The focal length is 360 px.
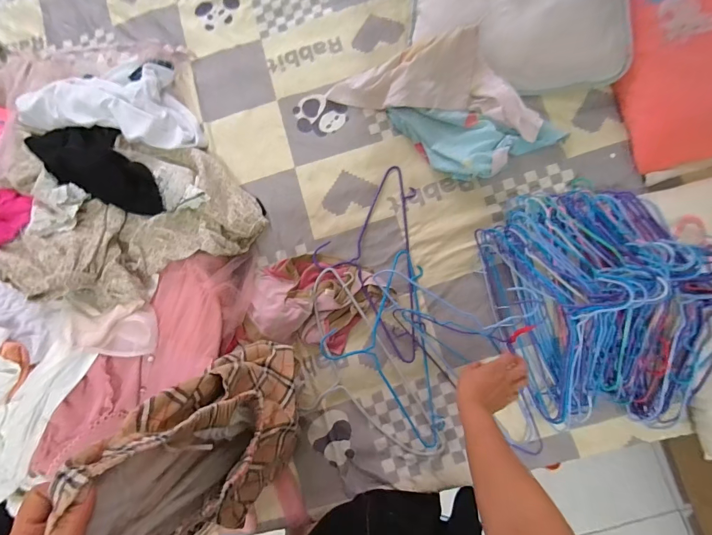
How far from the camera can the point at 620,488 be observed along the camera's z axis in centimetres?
108.3

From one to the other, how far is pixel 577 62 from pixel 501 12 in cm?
18.3

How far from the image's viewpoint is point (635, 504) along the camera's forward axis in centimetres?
106.9

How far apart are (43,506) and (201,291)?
471 mm

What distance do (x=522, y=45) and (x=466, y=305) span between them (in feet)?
1.824

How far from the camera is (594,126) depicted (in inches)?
29.70

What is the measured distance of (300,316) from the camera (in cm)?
73.7

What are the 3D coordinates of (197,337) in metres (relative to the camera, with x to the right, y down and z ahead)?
(-0.315, 0.139, 0.710)

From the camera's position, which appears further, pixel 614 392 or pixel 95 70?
pixel 95 70

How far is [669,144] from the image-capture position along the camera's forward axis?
0.713m

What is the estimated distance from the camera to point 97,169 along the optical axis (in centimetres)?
74.6

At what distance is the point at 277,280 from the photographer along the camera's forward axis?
0.774 m

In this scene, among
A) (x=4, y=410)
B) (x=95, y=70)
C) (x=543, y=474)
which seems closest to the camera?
(x=4, y=410)

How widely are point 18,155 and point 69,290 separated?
0.361m

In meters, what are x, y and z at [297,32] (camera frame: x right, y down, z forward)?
(-0.143, -0.574, 0.871)

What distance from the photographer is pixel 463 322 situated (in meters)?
0.737

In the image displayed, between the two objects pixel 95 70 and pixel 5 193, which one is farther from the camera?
pixel 95 70

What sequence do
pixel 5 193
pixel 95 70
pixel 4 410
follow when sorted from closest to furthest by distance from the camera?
pixel 4 410, pixel 5 193, pixel 95 70

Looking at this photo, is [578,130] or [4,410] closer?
[4,410]

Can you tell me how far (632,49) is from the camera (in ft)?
2.312

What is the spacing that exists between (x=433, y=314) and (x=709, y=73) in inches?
27.60

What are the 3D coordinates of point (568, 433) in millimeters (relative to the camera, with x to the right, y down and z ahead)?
(416, 324, 699)

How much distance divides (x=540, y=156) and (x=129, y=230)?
35.11 inches
